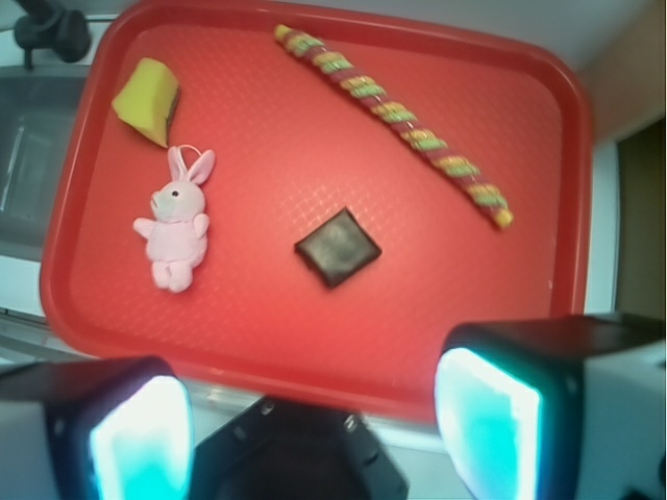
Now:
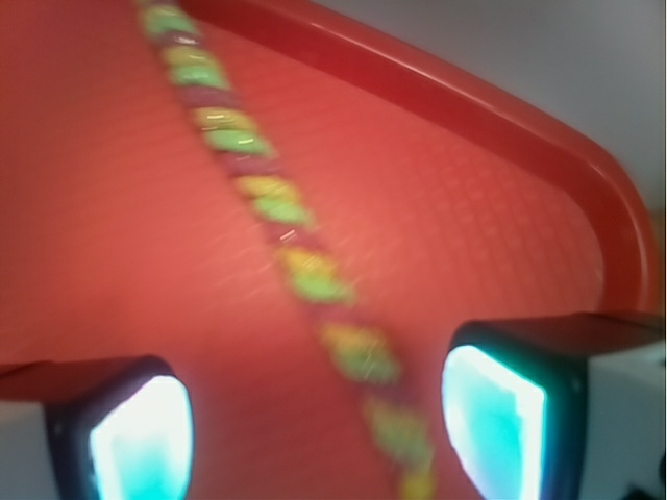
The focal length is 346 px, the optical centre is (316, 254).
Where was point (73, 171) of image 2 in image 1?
[283, 132]
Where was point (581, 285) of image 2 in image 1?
[550, 116]
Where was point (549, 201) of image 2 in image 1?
[521, 79]
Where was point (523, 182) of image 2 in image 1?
[505, 74]
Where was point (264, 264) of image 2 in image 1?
[395, 147]
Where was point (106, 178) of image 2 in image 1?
[302, 130]
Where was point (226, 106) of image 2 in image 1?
[358, 75]
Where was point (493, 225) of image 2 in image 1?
[497, 98]
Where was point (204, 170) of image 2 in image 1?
[349, 112]
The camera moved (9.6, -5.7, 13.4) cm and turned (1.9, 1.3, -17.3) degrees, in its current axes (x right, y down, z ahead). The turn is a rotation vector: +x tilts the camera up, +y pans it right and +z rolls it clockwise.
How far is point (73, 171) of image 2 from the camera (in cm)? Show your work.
Same point in image 1: (283, 132)
Lens distortion: too large to triangulate
Estimated depth: about 13.5 cm
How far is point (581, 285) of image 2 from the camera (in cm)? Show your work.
Same point in image 1: (550, 116)
Lens distortion: too large to triangulate
Estimated depth: about 14.0 cm
